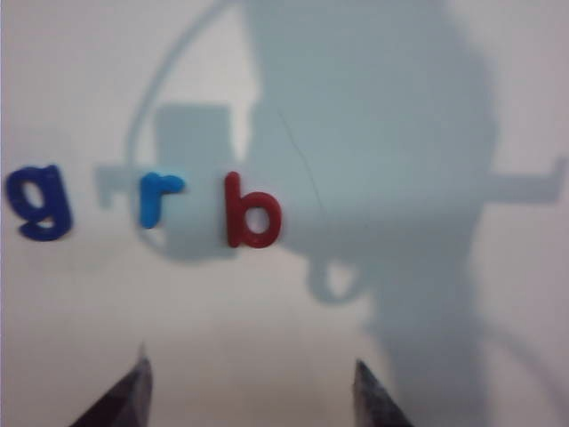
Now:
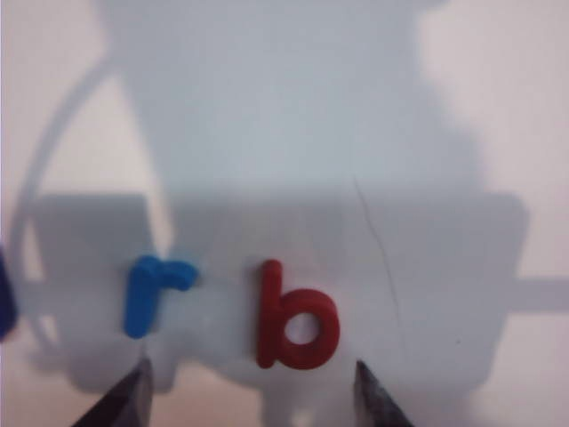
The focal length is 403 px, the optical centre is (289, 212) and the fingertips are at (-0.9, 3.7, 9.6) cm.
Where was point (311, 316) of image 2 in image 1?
[262, 211]
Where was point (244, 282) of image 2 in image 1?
[216, 189]
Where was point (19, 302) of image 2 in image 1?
[73, 208]
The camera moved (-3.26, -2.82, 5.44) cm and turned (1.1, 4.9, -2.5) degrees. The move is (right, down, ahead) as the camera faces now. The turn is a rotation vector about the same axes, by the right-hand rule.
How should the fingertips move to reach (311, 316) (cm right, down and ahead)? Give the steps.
Match in image 1: (262, 211)
Lens distortion: small
With the camera's turn undone = (262, 211) rotated by (-1.1, -4.9, 2.5) degrees = (227, 217)
Parallax in y = 217 - 316 = -99 px
Pixels from centre = 217 - 212 = 5 px
Depth = (focal length · move down - pixels from centre · move ahead) / parallax = (403 · (-2.82) - 5 · 5.44) / (-99) = (-1136.46 - 27.2) / (-99) = -1163.66 / (-99) = 11.8 cm
Right of the camera = (x - centre x) · depth / focal length = (311 - 289) · 11.8 / 403 = 0.6 cm
Down from the camera = (y - centre y) · depth / focal length = (316 - 212) · 11.8 / 403 = 3.0 cm
From the fingertips = (right, down, depth) - fingertips = (0.6, 3.0, 11.8) - (-0.9, 3.7, 9.6) = (1.5, -0.7, 2.2) cm
Would closing now pinch that exact spot? no
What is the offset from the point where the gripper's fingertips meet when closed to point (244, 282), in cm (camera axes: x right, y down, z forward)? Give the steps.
Match in image 1: (216, 189)
Lens distortion: small
With the camera's turn undone = (216, 189) rotated by (-1.1, -4.9, 2.5) degrees = (181, 192)
Parallax in y = 192 - 282 = -90 px
Pixels from centre = 192 - 212 = -20 px
Depth = (focal length · move down - pixels from centre · move ahead) / parallax = (403 · (-2.82) - (-20) · 5.44) / (-90) = (-1136.46 - (-108.8)) / (-90) = -1027.66 / (-90) = 11.4 cm
Right of the camera = (x - centre x) · depth / focal length = (244 - 289) · 11.4 / 403 = -1.3 cm
Down from the camera = (y - centre y) · depth / focal length = (282 - 212) · 11.4 / 403 = 2.0 cm
From the fingertips = (right, down, depth) - fingertips = (-1.3, 2.0, 11.4) - (-0.9, 3.7, 9.6) = (-0.4, -1.7, 1.8) cm
Would closing now pinch that exact spot? no
